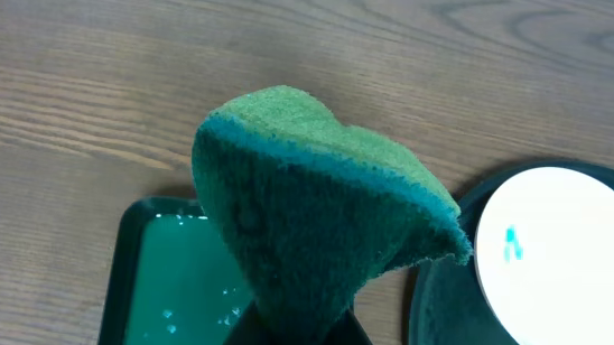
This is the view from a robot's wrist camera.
1. Between the spot at pixel (233, 203) and the spot at pixel (520, 5), which is nearer the lens?
The spot at pixel (233, 203)
2. Give me the depth of the green sponge seen at (312, 207).
6.1 cm
3. Do you think the spot at pixel (248, 148) or the spot at pixel (17, 223) is closer to the camera?
The spot at pixel (248, 148)
4. How far apart are the spot at pixel (372, 236) and the green sponge seen at (312, 207) in real space, point to point?
1.2 cm
5. The spot at pixel (248, 148) from the spot at pixel (520, 5), distance?
53.3 cm
6. Guess how far the spot at pixel (372, 236) is from the lens.
6.3 cm
7. Is the spot at pixel (155, 204) less than 60 cm away from where the picture was taken?
Yes
8. What's the depth of the spot at pixel (308, 310) in this frame?
6.8 cm
